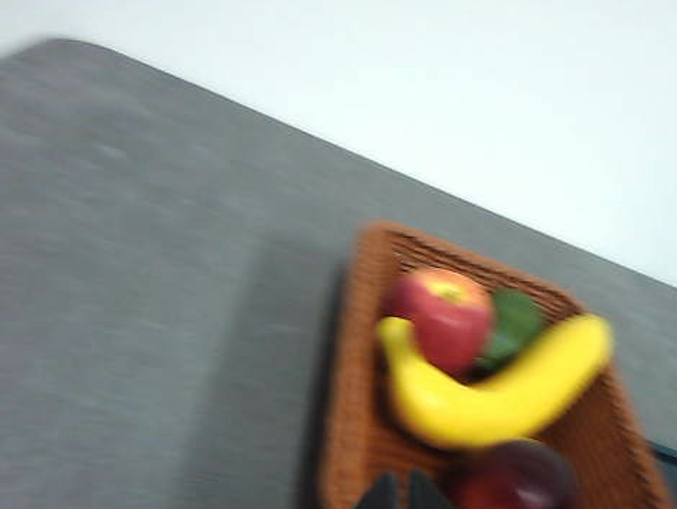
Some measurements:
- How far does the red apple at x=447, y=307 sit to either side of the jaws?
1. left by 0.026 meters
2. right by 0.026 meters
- 2
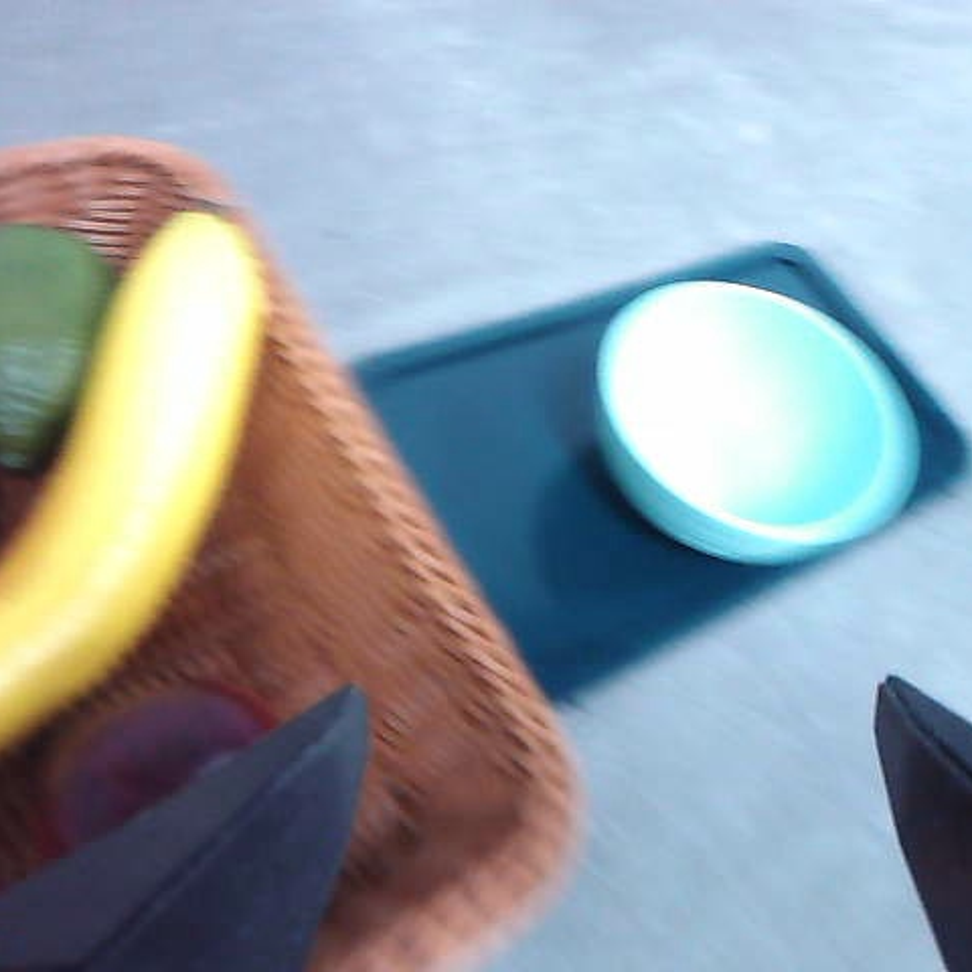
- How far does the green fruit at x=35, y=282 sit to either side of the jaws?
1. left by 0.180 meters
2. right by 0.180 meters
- 1
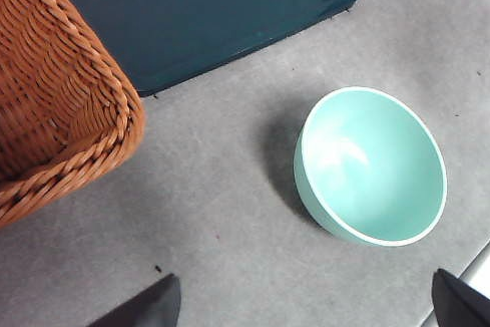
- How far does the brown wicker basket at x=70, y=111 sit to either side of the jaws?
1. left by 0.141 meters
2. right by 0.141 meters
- 1
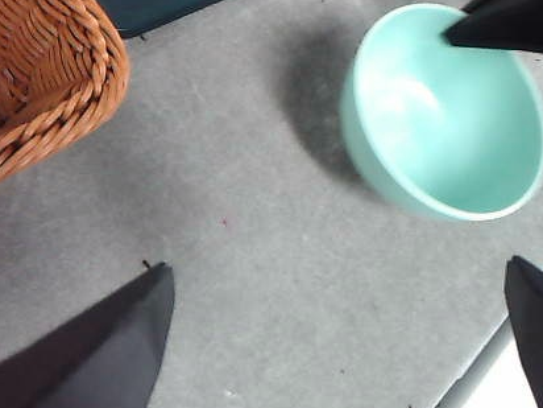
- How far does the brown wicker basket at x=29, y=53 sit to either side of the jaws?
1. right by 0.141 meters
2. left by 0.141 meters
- 2
